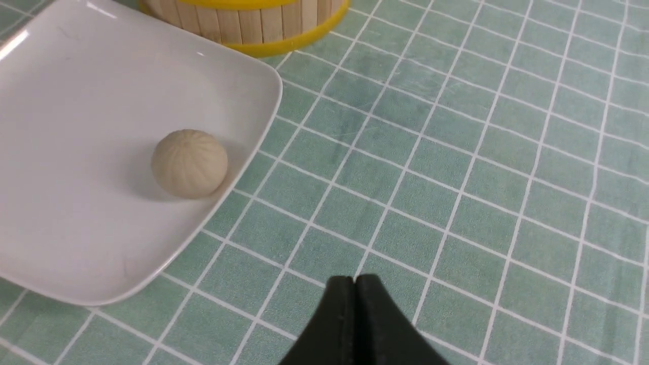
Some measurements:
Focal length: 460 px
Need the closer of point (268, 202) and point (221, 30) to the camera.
point (268, 202)
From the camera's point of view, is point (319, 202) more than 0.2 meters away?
Yes
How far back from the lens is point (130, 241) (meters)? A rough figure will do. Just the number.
0.32
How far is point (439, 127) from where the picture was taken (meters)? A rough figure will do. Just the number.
0.40
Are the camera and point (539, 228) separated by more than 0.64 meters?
No
